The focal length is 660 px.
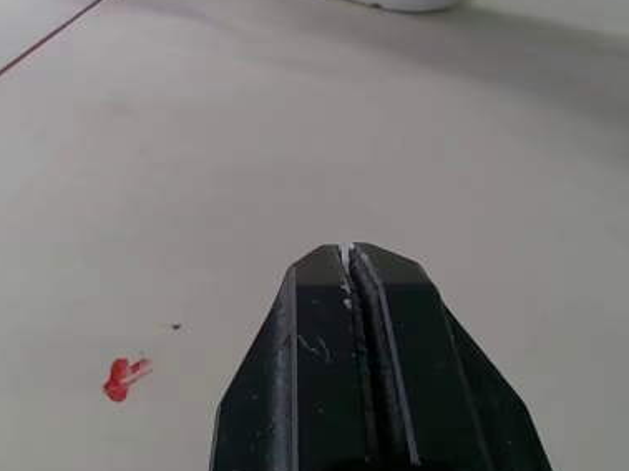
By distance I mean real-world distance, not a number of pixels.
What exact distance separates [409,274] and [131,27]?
23.2 centimetres

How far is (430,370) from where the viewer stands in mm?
66

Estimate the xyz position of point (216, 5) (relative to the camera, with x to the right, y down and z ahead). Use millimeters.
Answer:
(-44, -103, 288)

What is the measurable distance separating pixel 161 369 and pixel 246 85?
4.85 inches

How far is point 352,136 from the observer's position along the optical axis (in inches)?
8.81

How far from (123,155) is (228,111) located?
0.04 metres

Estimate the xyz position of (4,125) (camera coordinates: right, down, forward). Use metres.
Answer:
(-0.109, -0.039, 0.223)

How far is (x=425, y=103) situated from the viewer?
0.24 meters

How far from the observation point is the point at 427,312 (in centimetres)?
7.2

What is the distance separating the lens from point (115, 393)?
0.15m

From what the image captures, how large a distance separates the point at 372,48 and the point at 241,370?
221 mm

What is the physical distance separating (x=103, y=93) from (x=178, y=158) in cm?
5.0

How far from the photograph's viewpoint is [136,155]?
21.4 centimetres

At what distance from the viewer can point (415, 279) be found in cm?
7.8

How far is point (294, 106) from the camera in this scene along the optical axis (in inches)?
9.25

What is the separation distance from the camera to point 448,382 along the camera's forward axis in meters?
0.07

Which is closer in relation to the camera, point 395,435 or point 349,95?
point 395,435

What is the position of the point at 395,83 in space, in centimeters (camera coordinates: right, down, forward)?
(3.1, -5.8, 25.1)
